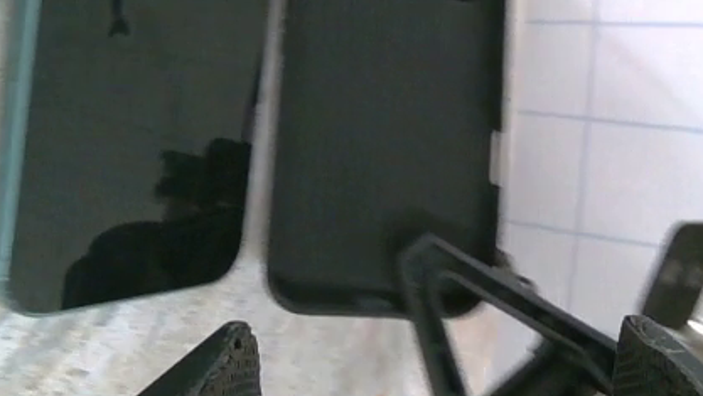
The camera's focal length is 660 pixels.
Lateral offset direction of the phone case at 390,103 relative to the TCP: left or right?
Left

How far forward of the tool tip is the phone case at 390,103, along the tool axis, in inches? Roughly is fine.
About 5 inches

